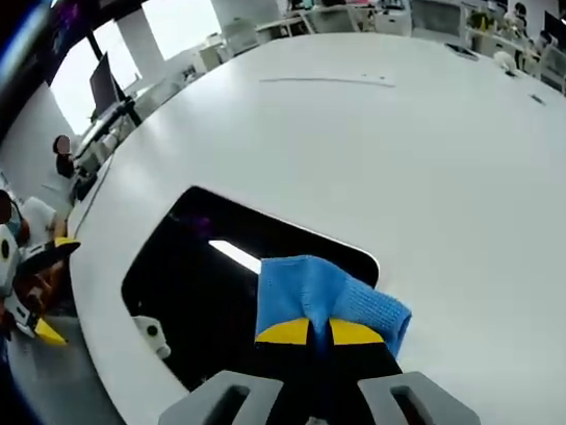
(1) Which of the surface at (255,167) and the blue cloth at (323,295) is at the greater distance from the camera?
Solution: The surface at (255,167).
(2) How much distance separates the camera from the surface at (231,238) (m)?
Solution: 0.183 meters.
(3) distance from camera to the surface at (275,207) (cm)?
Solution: 19.4 centimeters.
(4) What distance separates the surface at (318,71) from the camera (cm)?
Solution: 38.2 centimeters.
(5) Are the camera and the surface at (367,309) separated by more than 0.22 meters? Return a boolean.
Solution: False
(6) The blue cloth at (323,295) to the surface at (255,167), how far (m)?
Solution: 0.165 meters.
